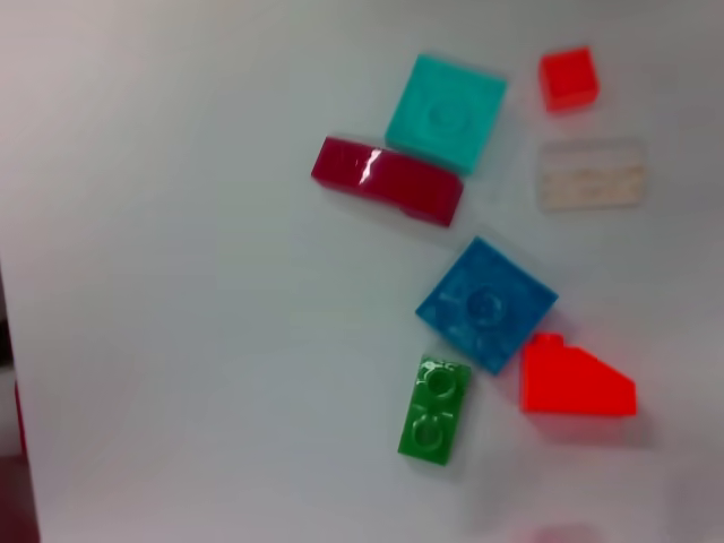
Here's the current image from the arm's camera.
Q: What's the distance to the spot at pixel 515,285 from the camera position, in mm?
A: 216 mm.
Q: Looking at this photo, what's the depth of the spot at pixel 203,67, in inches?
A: The camera is 9.9 in from the spot at pixel 203,67.
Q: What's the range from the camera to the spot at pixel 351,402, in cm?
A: I'd estimate 22.2 cm.
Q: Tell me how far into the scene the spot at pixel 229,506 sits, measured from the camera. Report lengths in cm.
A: Close to 21.9 cm.
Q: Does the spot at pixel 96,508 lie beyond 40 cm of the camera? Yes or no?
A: no
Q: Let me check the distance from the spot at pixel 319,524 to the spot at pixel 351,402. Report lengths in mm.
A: Approximately 38 mm.
